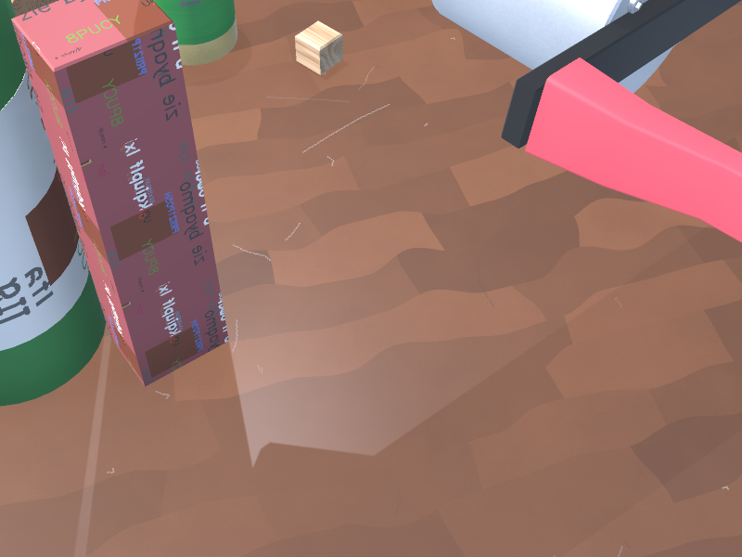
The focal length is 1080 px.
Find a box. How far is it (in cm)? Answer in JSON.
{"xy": [129, 173], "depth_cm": 39.9}
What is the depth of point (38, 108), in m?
0.41
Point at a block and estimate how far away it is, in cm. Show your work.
Position in the image: (319, 47)
Opposite edges: (297, 34), (340, 60)
Span in the image = √((340 - 297)² + (60 - 34)²) = 50 px
Real span ≈ 3.0 cm
Distance = focal length · real span / span in the image = 1080 · 3.0 / 50 = 64.8 cm
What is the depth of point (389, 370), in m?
0.50
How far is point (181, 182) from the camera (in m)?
0.42
